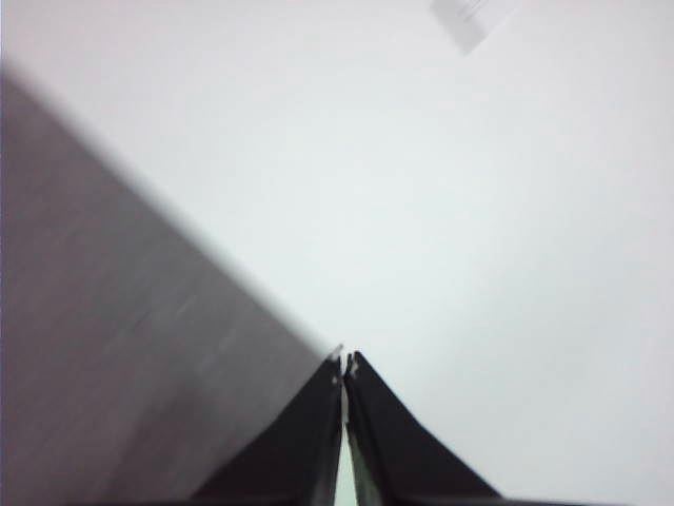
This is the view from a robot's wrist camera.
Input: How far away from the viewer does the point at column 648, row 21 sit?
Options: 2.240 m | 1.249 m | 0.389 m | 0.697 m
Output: 0.697 m
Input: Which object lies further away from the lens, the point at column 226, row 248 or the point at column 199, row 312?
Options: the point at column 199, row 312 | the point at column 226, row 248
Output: the point at column 226, row 248
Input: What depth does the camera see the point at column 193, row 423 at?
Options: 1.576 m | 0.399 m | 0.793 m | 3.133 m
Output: 0.399 m
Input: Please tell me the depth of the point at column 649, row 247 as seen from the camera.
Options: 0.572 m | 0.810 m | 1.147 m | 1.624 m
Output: 0.810 m
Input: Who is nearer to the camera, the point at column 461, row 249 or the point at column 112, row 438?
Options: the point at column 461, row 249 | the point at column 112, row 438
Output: the point at column 112, row 438
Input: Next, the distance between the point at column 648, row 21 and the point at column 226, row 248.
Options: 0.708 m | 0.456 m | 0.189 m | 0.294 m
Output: 0.708 m
